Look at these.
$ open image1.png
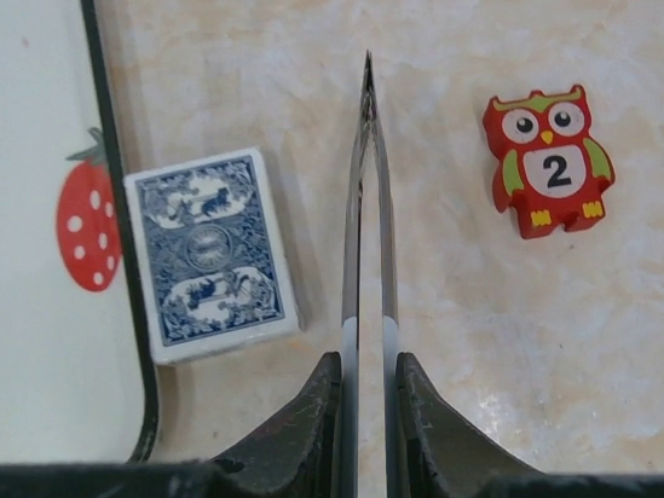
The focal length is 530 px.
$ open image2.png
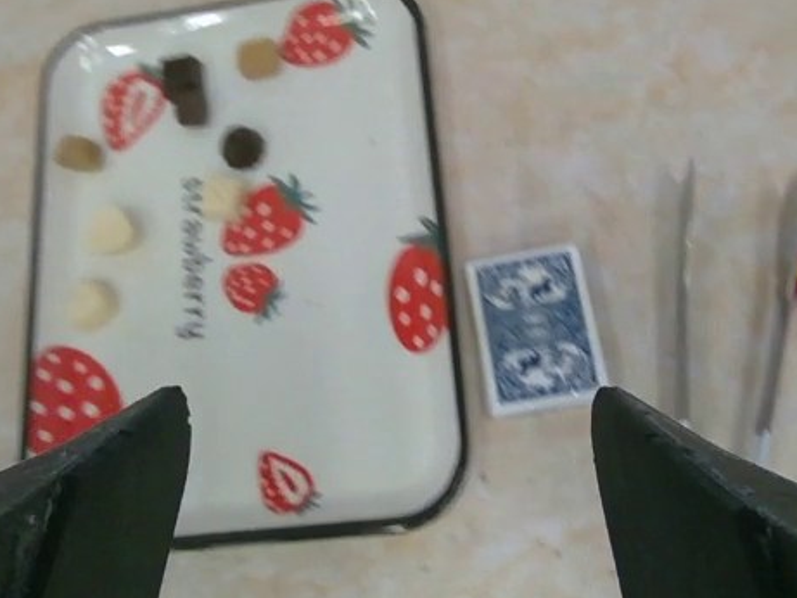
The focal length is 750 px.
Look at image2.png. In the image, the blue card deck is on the right.
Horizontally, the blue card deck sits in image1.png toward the left.
